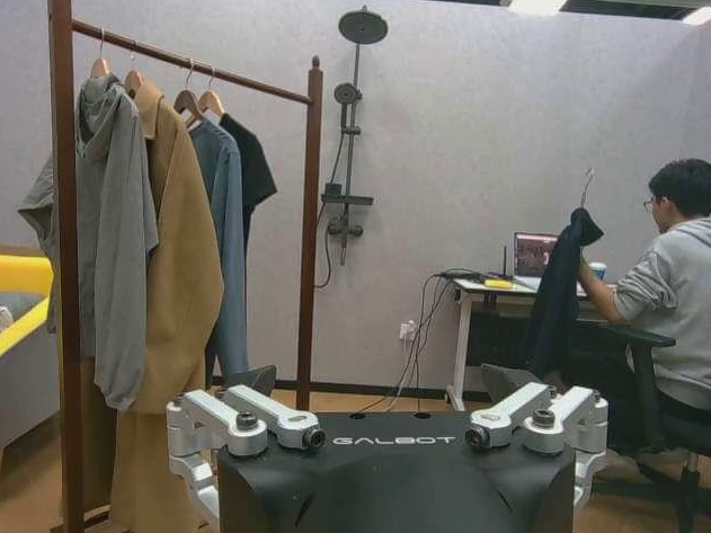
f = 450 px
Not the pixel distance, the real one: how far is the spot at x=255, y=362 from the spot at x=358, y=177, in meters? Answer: roughly 1.15 m
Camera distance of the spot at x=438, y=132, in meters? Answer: roughly 2.32 m
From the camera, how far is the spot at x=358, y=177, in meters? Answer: roughly 2.35 m
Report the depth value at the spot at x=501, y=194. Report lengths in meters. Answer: roughly 2.36 m
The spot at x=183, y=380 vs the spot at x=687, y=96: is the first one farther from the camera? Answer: no
